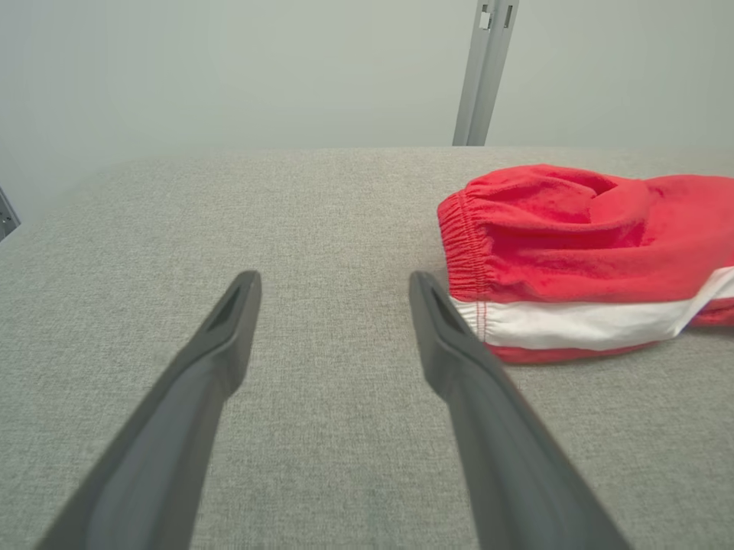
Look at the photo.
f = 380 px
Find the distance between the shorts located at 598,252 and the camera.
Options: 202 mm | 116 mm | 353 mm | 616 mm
202 mm
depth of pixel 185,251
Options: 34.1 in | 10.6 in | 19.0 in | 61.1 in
10.6 in
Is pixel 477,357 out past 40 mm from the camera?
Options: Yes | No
Yes
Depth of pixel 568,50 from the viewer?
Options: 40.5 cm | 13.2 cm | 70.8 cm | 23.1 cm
70.8 cm
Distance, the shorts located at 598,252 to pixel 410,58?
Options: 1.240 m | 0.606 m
0.606 m
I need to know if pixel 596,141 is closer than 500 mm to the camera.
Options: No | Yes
No
